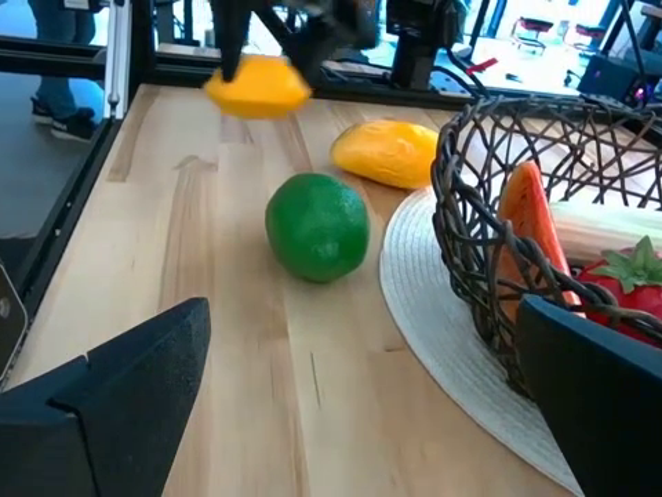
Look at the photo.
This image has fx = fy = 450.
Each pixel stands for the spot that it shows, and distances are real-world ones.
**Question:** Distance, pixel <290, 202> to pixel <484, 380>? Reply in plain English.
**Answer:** The straight-line distance between pixel <290, 202> and pixel <484, 380> is 15.9 centimeters.

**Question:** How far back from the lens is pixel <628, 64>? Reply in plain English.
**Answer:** The depth of pixel <628, 64> is 308.5 centimeters.

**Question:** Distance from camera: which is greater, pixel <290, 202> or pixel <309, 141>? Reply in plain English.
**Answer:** Of pixel <290, 202> and pixel <309, 141>, the camera is farther from pixel <309, 141>.

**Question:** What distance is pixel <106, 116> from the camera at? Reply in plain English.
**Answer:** Looking through the camera, pixel <106, 116> is about 46.4 centimeters away.

